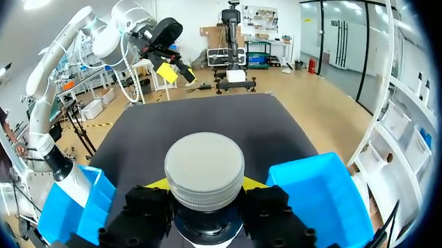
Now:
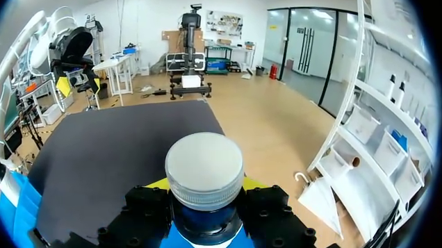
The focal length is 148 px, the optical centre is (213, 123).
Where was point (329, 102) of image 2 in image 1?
[366, 97]
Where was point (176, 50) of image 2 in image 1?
[219, 45]
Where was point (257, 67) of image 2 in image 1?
[296, 61]
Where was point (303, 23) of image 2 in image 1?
[336, 16]
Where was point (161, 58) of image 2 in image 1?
[201, 54]
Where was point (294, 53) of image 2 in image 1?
[330, 46]
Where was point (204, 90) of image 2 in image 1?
[249, 85]
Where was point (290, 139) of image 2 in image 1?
[331, 134]
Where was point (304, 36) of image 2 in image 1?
[339, 29]
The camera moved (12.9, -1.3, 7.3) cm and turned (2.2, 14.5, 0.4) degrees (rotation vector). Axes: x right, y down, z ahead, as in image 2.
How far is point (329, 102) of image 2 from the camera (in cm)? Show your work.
In image 1: (366, 97)
Lens distortion: too large to triangulate
Depth by eye ≈ 238.2 cm
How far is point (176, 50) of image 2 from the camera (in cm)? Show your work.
In image 1: (219, 45)
Lens distortion: too large to triangulate
Depth by eye ≈ 343.4 cm
